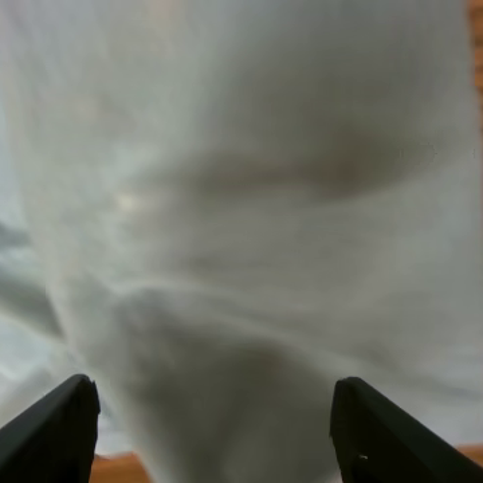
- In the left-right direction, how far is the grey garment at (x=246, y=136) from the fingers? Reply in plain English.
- 12 mm to the right to line up with the grey garment at (x=246, y=136).
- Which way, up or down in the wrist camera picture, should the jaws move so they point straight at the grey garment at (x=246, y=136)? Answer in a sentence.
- The gripper should go up.
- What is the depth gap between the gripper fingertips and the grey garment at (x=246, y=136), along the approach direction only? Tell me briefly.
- Still 91 mm.
